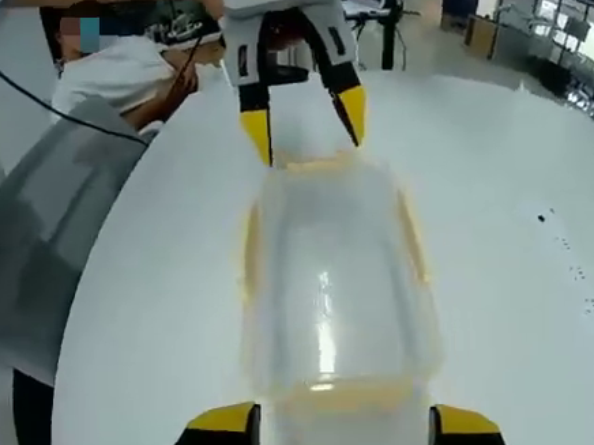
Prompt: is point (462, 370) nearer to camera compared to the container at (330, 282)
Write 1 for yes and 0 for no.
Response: 1

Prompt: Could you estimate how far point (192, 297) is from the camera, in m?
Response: 0.248 m

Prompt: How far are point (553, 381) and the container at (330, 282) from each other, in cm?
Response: 22.3 cm

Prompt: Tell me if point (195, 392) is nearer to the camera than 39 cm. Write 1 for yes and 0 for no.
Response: 1

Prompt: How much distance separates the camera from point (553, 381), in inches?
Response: 5.5 in

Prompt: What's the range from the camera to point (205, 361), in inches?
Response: 8.1 in

